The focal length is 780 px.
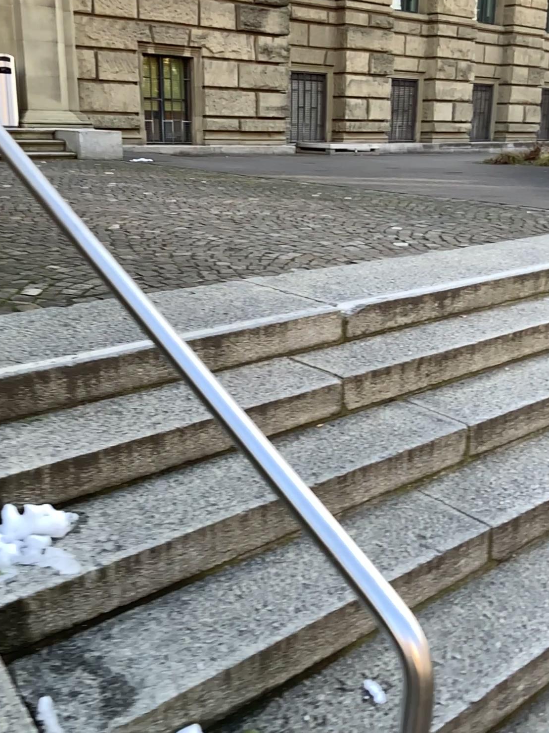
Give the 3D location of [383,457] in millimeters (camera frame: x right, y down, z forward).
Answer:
(356, 299, 2561)

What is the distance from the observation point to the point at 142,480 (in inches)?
90.3

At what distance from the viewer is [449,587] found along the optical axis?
2.32m

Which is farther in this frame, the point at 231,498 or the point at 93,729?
the point at 231,498

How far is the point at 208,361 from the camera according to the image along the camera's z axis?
9.22 feet

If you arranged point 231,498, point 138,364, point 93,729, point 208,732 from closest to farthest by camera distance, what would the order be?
point 93,729 → point 208,732 → point 231,498 → point 138,364

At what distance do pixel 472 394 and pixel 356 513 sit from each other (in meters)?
0.94

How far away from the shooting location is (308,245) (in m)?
4.47

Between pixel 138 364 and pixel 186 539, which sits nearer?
pixel 186 539

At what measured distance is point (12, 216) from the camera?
4.96m

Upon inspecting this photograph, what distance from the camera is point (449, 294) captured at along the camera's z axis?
3.75m

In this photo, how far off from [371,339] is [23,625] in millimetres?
1872

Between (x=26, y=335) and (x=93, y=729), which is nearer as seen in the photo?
(x=93, y=729)

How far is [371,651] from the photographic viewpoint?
2.06m

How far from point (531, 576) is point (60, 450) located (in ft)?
4.80

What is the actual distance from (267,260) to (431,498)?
1.85 meters

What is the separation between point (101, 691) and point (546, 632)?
1.21 m

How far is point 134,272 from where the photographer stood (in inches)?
143

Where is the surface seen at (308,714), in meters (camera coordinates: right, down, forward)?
(0.08, 0.82, 1.85)

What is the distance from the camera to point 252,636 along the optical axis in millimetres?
1898

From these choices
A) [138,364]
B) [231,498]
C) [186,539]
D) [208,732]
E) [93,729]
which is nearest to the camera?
[93,729]

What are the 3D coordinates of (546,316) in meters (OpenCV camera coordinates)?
(1.32, -0.24, 3.76)

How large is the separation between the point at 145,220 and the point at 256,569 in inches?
128
